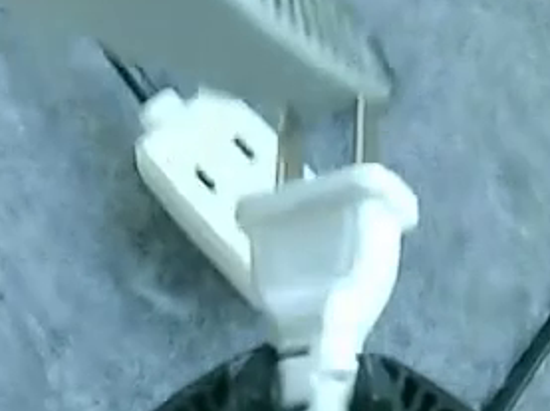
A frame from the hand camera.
The camera sees the socket located at x=201, y=165 at a depth of 214 mm.
The camera sees the white plug located at x=320, y=239 at a depth of 115 mm.
The camera sees the point at x=14, y=284 at a depth of 225 mm.
The camera sees the point at x=340, y=134 at a depth of 236 mm.
The camera sees the point at x=451, y=104 at a depth of 238 mm.
The camera sees the point at x=469, y=354 at a depth of 220 mm.
Between the white plug located at x=320, y=239 and the point at x=404, y=6, the distance is 147 mm.
The point at x=46, y=42 has a depth from the camera of 244 mm.
